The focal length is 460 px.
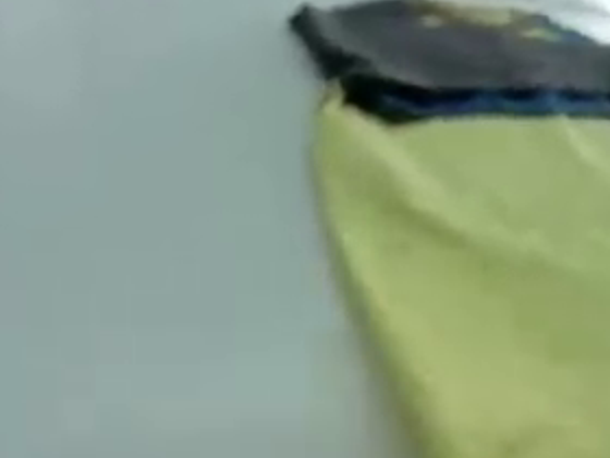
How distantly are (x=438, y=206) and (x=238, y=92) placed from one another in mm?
157

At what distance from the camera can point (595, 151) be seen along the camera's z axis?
0.260 metres

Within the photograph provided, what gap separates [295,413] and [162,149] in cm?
17.1

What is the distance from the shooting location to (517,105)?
28.4 centimetres

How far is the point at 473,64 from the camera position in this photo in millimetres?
319

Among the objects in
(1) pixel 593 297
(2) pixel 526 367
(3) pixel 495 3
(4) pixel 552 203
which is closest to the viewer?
(2) pixel 526 367

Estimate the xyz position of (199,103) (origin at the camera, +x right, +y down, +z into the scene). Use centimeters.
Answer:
(-7.2, -8.1, 29.0)

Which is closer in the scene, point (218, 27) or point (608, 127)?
point (608, 127)

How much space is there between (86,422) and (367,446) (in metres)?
0.110

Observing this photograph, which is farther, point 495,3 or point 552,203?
point 495,3

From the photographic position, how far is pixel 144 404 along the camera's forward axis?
0.528 feet

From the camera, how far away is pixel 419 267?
0.640 ft

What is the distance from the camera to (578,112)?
0.289m

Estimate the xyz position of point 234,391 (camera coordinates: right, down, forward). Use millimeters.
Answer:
(-28, 57, 163)

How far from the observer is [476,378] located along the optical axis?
0.515 feet

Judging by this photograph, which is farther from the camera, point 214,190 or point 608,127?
point 608,127

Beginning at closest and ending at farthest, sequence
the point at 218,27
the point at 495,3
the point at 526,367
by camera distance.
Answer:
the point at 526,367
the point at 218,27
the point at 495,3

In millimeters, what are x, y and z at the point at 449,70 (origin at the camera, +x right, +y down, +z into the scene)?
(93, -114, 304)

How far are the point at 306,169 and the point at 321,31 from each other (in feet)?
0.453

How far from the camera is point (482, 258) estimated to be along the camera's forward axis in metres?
0.198

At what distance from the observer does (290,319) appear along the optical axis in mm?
183

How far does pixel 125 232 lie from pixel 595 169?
0.271 meters

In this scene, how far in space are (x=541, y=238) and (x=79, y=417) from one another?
8.78 inches
